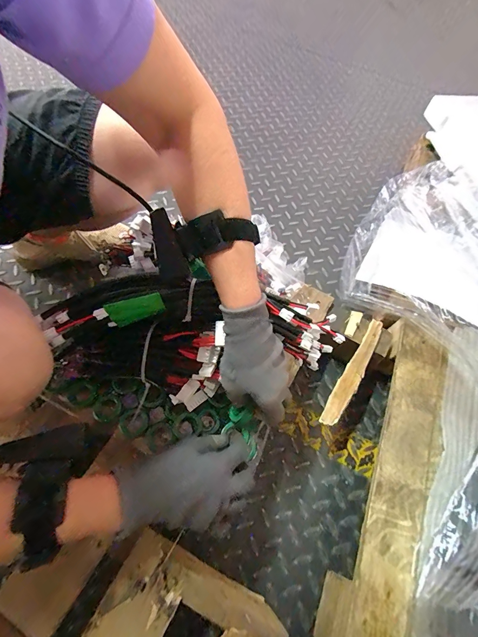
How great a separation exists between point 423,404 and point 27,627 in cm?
56.0

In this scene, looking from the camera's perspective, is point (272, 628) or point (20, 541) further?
point (272, 628)

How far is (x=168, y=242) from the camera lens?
1.058ft

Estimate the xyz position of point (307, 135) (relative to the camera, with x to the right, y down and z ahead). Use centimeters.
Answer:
(21.4, -56.9, 97.3)

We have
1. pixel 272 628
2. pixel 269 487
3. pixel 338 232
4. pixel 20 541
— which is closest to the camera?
pixel 20 541

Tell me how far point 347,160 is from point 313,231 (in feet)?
1.020

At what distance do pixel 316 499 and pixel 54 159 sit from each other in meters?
0.604

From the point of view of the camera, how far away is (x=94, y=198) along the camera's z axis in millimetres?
406

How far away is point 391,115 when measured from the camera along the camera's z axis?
106.3 centimetres

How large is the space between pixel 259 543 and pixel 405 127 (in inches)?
48.96

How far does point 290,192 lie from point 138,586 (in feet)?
2.769

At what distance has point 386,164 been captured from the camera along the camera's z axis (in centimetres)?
93.2

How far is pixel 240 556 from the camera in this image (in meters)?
0.460

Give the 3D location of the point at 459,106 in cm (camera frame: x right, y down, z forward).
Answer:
(54.0, -51.9, 76.7)

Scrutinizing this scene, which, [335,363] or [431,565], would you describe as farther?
[335,363]

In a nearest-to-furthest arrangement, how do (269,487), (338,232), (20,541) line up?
1. (20,541)
2. (269,487)
3. (338,232)

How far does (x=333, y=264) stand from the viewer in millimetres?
729

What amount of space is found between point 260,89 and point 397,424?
1.129m

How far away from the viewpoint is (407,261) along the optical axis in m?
0.661

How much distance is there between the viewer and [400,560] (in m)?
0.383

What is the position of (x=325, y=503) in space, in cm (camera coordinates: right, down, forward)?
(13.8, 29.7, 50.1)

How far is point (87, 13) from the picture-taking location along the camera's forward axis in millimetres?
188

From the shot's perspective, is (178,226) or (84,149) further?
(84,149)
